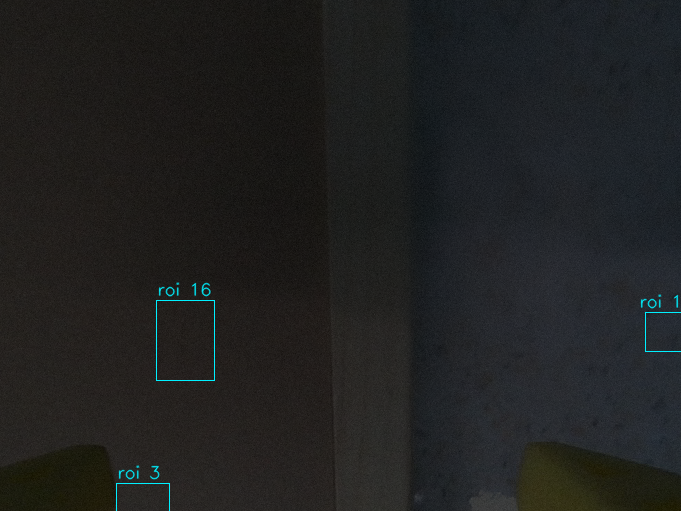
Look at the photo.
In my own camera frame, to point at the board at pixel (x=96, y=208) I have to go up.
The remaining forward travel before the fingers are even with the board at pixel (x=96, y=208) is 6.8 cm.
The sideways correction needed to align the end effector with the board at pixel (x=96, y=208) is 5.7 cm to the left.
